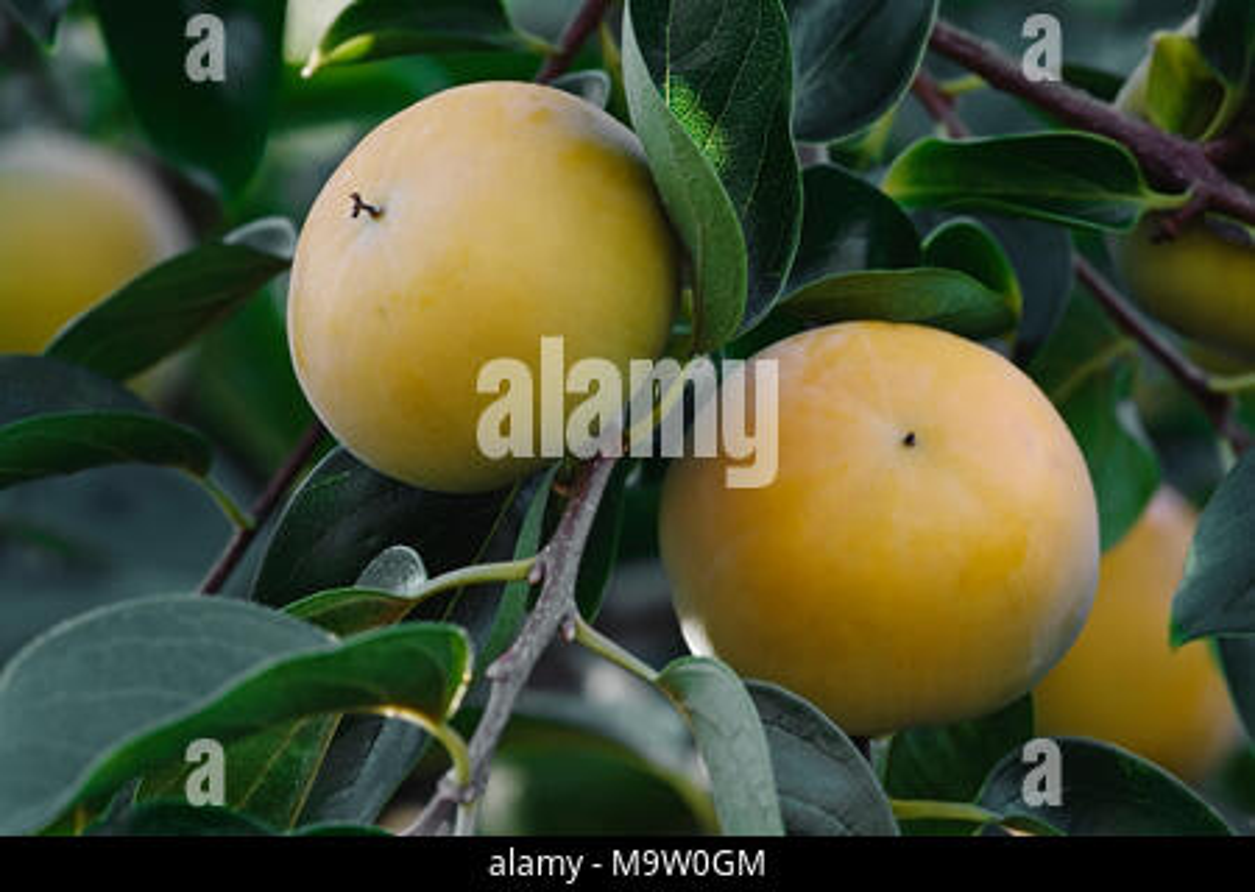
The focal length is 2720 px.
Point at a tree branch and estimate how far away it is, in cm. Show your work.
Pixel: (525, 648)
Opposite edges: (439, 834), (612, 458)
Size in pixels = √((612 − 439)² + (834 − 458)²) = 414 px
Actual size ≈ 6.6 cm
Distance from the camera = focal length × actual size ÷ size in pixels = 2720 × 6.6 ÷ 414 = 43.4 cm
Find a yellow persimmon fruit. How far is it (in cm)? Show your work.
Pixel: (891, 531)
Opposite edges: (673, 586), (1091, 486)
Size in pixels = √((1091 − 673)² + (586 − 486)²) = 430 px
Actual size ≈ 7.3 cm
Distance from the camera = focal length × actual size ÷ size in pixels = 2720 × 7.3 ÷ 430 = 46.2 cm
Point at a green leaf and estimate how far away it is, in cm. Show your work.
Pixel: (1027, 179)
Opposite edges: (891, 168), (1178, 202)
Size in pixels = √((1178 − 891)² + (202 − 168)²) = 289 px
Actual size ≈ 5.7 cm
Distance from the camera = focal length × actual size ÷ size in pixels = 2720 × 5.7 ÷ 289 = 53.6 cm
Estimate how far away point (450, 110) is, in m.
0.462
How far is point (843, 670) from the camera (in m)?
0.462
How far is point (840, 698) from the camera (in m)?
0.469
